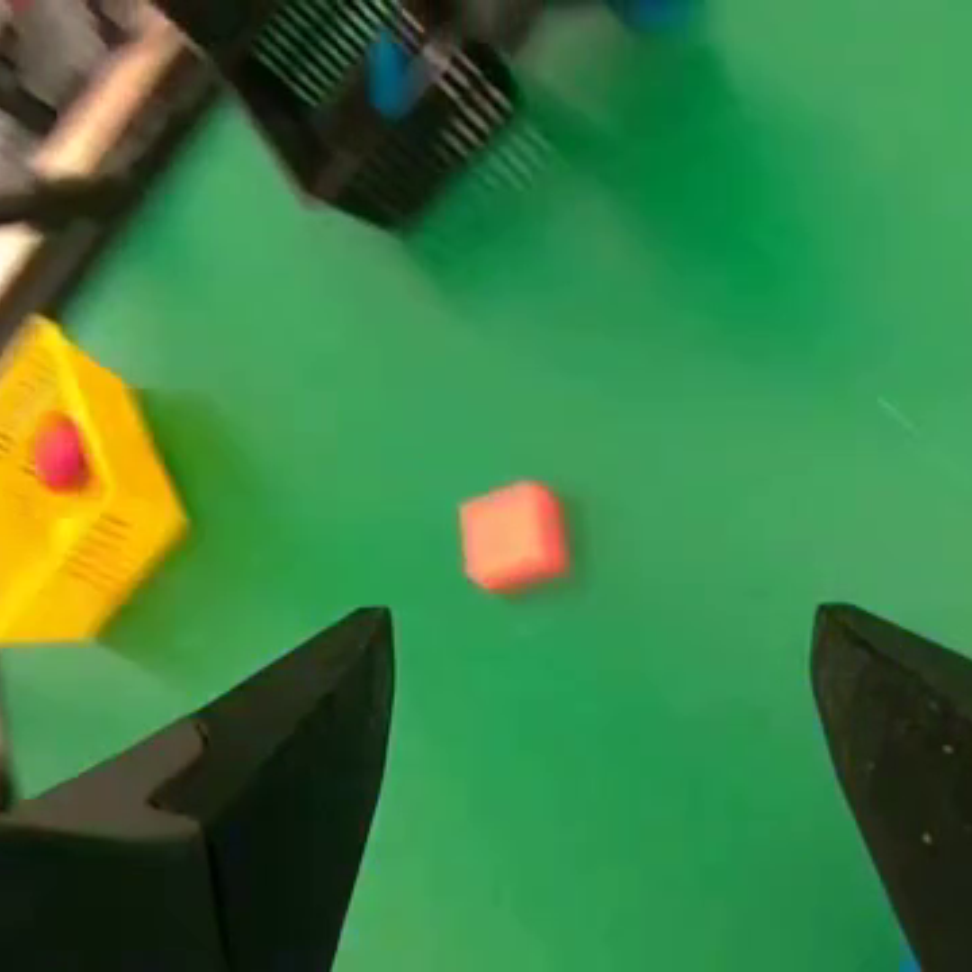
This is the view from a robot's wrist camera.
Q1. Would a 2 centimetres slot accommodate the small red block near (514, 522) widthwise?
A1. No.

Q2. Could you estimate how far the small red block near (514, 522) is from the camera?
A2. 0.300 metres.

